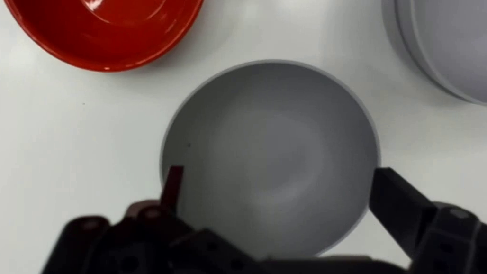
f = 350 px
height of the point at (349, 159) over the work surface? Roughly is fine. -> 3 cm
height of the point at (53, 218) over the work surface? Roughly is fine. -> 0 cm
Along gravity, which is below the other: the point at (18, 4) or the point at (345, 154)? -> The point at (345, 154)
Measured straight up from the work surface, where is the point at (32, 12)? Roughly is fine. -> 4 cm
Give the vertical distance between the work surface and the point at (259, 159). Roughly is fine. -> 0 cm
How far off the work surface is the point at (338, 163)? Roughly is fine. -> 2 cm
